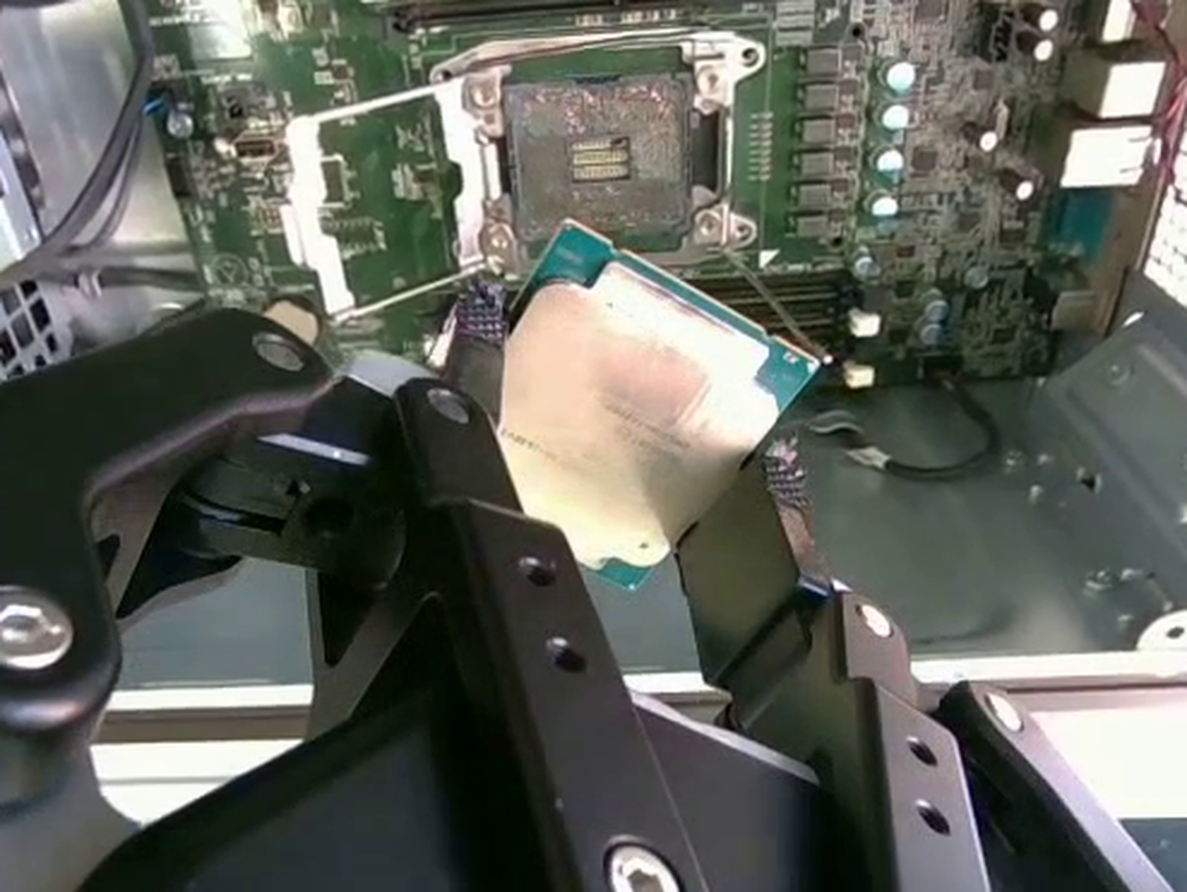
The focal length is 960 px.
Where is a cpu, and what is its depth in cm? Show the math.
Location: (652, 385)
Edge pixels: (503, 346), (731, 479)
Span in the image = sqrt((731 - 503)^2 + (479 - 346)^2) = 264 px
Physical span: about 4.2 cm
Depth = focal length * physical span / span in the image = 960 * 4.2 / 264 = 15.3 cm
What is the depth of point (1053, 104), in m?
0.293
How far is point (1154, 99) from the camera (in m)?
0.267
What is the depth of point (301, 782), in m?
0.065
